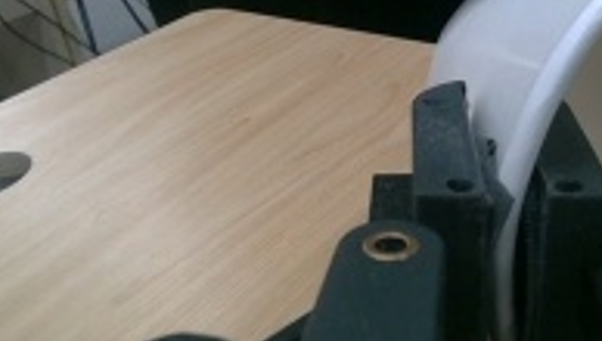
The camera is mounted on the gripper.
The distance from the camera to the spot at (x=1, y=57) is 1.752 m.
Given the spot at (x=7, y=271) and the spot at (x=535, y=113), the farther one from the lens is the spot at (x=7, y=271).
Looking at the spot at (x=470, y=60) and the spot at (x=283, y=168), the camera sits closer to the spot at (x=470, y=60).
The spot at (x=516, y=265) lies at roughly 0.083 m from the camera.
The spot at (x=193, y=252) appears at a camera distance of 0.318 m.
